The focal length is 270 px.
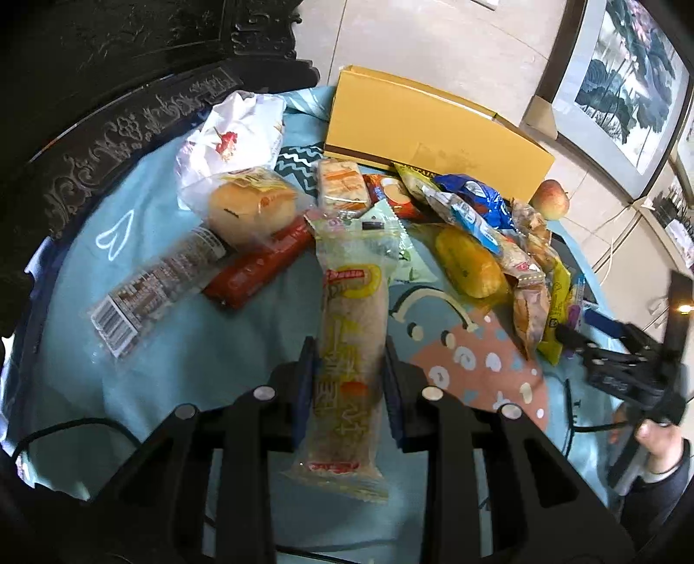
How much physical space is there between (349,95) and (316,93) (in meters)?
0.185

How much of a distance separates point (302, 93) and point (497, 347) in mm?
481

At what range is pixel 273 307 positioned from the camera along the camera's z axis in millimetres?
183

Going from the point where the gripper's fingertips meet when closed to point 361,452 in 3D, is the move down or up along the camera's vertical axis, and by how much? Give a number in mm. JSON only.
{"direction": "down", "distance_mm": 35}

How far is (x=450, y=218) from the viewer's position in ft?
0.701

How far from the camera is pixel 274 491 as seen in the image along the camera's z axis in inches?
4.28

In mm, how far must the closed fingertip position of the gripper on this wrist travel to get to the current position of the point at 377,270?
41

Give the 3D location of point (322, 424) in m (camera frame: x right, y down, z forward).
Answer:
(-0.009, 0.058, 0.093)

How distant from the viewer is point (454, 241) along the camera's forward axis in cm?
22.8

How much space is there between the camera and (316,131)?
0.384 m

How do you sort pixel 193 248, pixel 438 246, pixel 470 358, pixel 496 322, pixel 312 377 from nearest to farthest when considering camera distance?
pixel 312 377
pixel 193 248
pixel 470 358
pixel 496 322
pixel 438 246

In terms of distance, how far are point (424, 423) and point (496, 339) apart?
0.176 m

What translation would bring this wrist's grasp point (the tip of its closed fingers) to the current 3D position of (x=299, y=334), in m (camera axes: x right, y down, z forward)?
(-0.031, 0.004, 0.044)

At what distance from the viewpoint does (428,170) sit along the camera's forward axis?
0.327 meters

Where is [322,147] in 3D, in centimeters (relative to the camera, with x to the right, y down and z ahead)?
(-3.3, -18.5, 34.9)

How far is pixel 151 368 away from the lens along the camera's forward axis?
0.428 ft

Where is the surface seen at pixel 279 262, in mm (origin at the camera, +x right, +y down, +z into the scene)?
(-50, -11, 196)

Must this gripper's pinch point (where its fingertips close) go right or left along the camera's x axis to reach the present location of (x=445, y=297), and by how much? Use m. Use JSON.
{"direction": "right", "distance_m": 0.088}

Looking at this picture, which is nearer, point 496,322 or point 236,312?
point 236,312

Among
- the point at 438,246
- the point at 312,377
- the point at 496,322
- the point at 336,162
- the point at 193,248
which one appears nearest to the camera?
the point at 312,377

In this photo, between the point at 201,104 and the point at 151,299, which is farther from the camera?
the point at 201,104

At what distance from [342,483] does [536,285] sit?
225 mm

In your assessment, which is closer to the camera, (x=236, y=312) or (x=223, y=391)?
(x=223, y=391)

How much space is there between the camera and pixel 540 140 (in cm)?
49.7

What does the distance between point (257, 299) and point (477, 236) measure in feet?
0.618

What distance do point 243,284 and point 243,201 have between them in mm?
57

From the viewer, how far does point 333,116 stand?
0.930 ft
